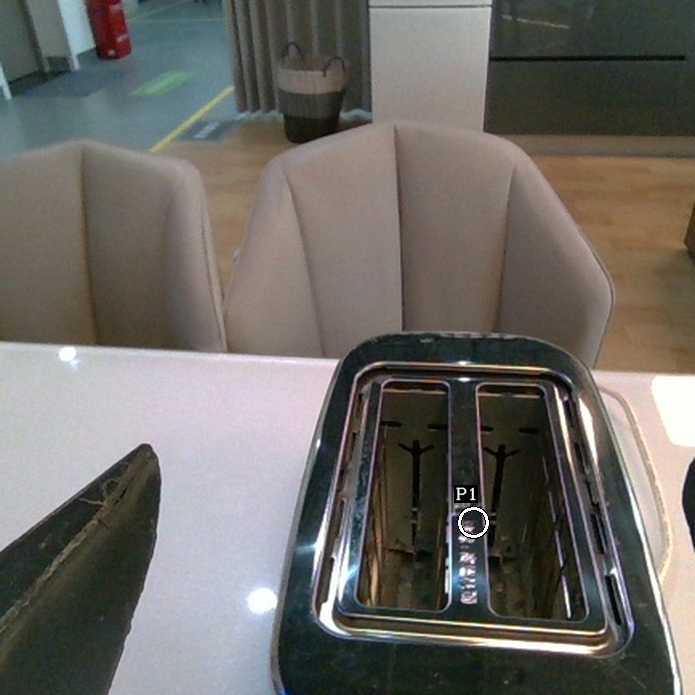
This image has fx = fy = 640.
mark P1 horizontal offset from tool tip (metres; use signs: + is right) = 0.037
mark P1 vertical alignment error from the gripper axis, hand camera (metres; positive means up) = -0.142
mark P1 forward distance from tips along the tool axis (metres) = 0.121
